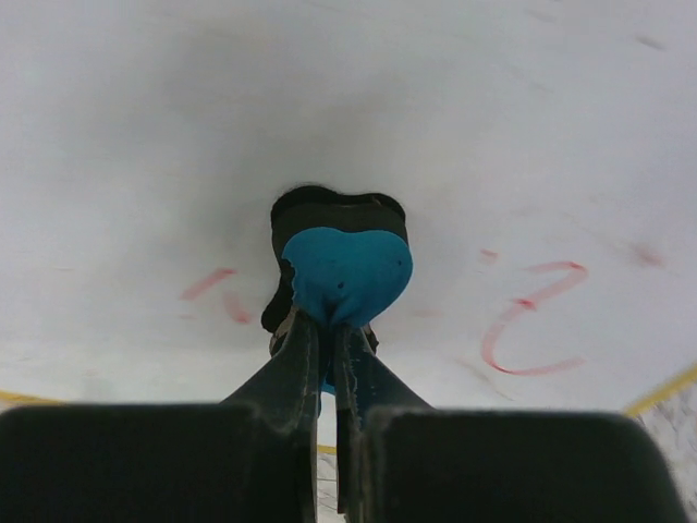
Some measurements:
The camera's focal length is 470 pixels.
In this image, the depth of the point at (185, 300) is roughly 17 cm.
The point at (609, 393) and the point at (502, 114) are 15 cm apart.
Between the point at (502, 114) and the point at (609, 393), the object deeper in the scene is the point at (609, 393).
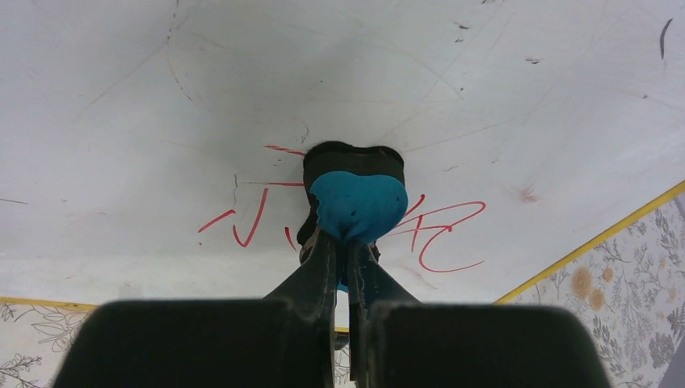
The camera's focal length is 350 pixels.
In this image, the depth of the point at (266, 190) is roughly 15 cm.
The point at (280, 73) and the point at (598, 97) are 11 cm apart.
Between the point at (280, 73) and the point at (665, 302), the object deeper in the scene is the point at (665, 302).
